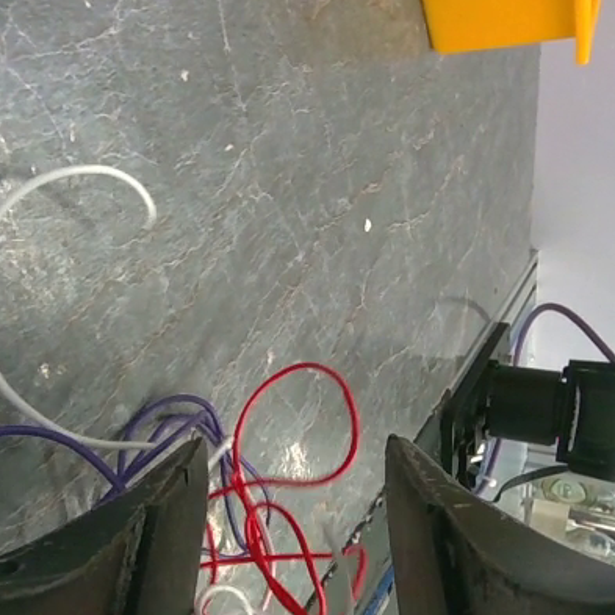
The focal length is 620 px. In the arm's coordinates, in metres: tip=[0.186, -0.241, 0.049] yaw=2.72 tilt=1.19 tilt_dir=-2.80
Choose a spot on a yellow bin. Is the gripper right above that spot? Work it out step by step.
Yellow bin: pixel (473, 30)
Where the gripper would land: (152, 432)
Error right in the image ≈ 0.212 m
Error up in the image ≈ 0.165 m
Image right, in the arm's axes = (cos(yaw), sin(yaw)) = (cos(2.72), sin(2.72)) = (-0.912, 0.409)
Image up, in the arm's axes = (-sin(yaw), cos(yaw)) = (-0.409, -0.912)
Move = error right * image right + error up * image up = 0.212 * (-0.912, 0.409) + 0.165 * (-0.409, -0.912) = (-0.261, -0.064) m
Target = tip + move = (0.186, -0.241) + (-0.261, -0.064) = (-0.075, -0.305) m
Distance to move = sqrt((-0.261)^2 + (-0.064)^2) = 0.269 m
Lined up (within 0.02 m)? 0.269 >= 0.02, so no
